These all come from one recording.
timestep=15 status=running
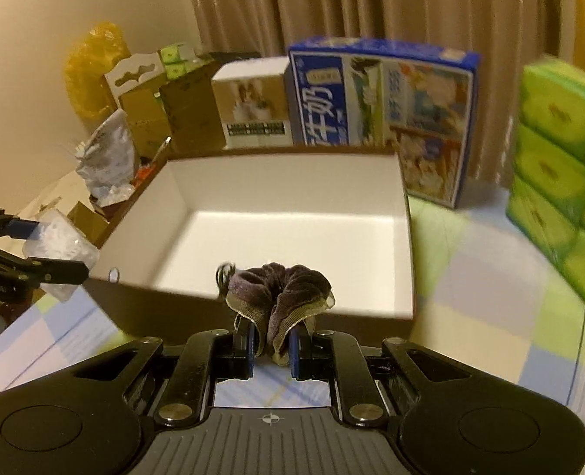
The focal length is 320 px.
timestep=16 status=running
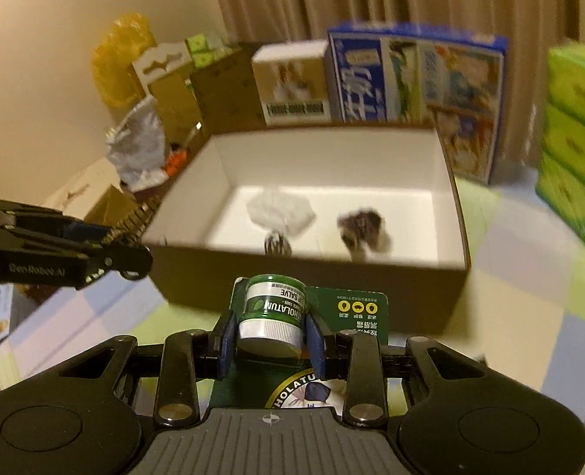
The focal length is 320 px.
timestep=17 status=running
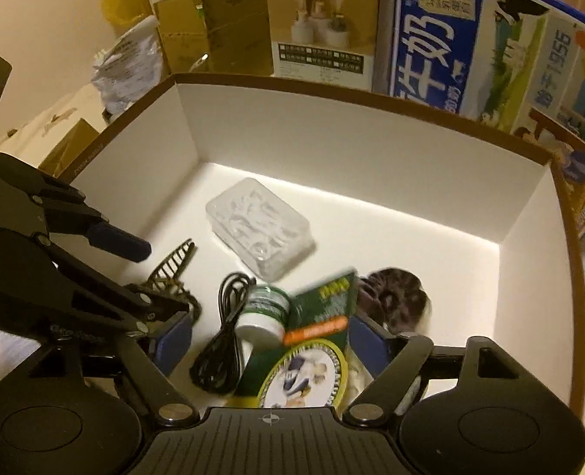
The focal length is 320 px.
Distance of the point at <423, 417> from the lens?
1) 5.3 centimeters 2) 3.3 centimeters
1
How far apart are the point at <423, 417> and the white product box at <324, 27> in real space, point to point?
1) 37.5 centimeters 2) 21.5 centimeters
1
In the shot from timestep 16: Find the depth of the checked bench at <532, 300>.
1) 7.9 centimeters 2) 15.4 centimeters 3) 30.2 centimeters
3
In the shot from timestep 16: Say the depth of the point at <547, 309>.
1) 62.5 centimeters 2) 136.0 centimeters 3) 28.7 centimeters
3
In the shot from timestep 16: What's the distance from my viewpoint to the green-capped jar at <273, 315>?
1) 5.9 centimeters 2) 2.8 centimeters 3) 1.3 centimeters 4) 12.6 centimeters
4
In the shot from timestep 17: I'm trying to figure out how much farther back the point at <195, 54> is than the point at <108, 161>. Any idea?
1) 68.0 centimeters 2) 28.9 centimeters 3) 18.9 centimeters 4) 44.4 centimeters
1
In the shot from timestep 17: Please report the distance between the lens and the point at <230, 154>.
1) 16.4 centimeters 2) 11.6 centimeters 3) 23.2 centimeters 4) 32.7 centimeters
4
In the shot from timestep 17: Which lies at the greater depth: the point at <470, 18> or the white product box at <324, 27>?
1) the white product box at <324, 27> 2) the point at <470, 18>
1
